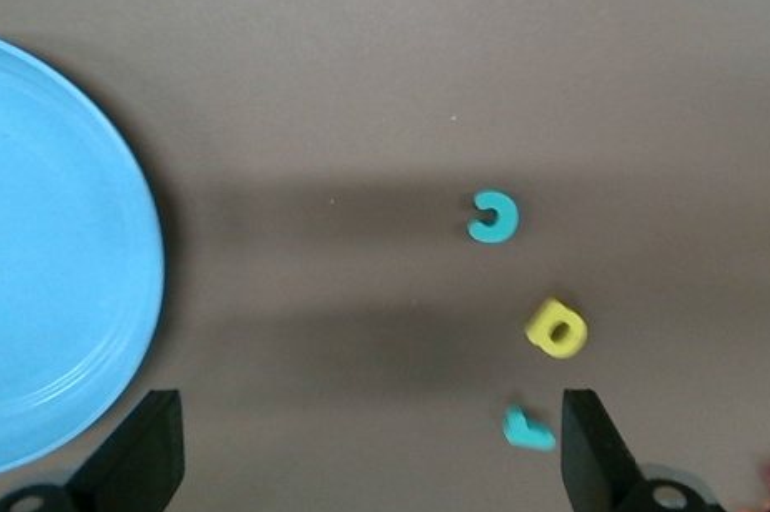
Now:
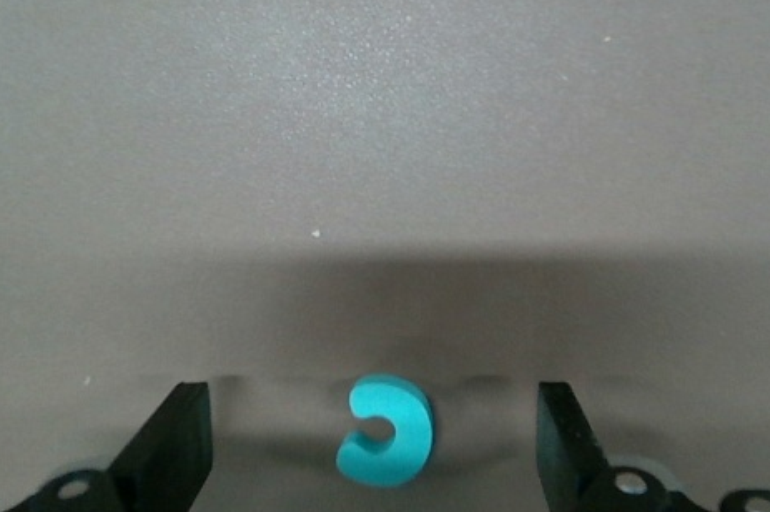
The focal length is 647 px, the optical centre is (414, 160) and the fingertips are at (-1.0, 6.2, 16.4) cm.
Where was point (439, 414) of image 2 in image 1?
[521, 208]
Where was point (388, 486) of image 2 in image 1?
[495, 241]
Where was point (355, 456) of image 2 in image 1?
[478, 228]
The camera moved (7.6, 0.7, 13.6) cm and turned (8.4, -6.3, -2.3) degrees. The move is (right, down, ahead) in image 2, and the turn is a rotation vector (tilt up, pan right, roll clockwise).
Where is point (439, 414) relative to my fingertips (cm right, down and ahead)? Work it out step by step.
Same point in image 1: (521, 208)
Lens distortion: small
With the camera's turn undone = (521, 208) rotated by (-8.4, 6.3, 2.3) degrees = (595, 314)
Parallax in x = 595 - 439 = 156 px
Pixels from centre = 595 - 414 = 181 px
Depth = (focal length * move right - pixels from centre * move ahead) / parallax = (647 * 7.6 - 181 * 13.6) / 156 = (4917.2 - 2461.6) / 156 = 2455.6 / 156 = 15.7 cm
Right of the camera = (x - centre x) * depth / focal length = (439 - 414) * 15.7 / 647 = 0.6 cm
Down from the camera = (y - centre y) * depth / focal length = (414 - 160) * 15.7 / 647 = 6.2 cm
From the fingertips = (right, down, depth) - fingertips = (0.6, 6.2, 15.7) - (-1.0, 6.2, 16.4) = (1.6, 0.0, -0.7) cm
Would the fingertips close on that exact spot? yes
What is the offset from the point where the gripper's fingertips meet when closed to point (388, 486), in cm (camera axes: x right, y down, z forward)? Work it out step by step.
Same point in image 1: (495, 241)
Lens distortion: small
With the camera's turn undone = (495, 241) rotated by (-8.4, 6.3, 2.3) degrees = (567, 348)
Parallax in x = 567 - 388 = 179 px
Pixels from centre = 567 - 414 = 153 px
Depth = (focal length * move right - pixels from centre * move ahead) / parallax = (647 * 7.6 - 153 * 13.6) / 179 = (4917.2 - 2080.8) / 179 = 2836.4 / 179 = 15.8 cm
Right of the camera = (x - centre x) * depth / focal length = (388 - 414) * 15.8 / 647 = -0.6 cm
Down from the camera = (y - centre y) * depth / focal length = (486 - 160) * 15.8 / 647 = 8.0 cm
From the fingertips = (right, down, depth) - fingertips = (-0.6, 8.0, 15.8) - (-1.0, 6.2, 16.4) = (0.4, 1.8, -0.6) cm
Would the fingertips close on that exact spot? no
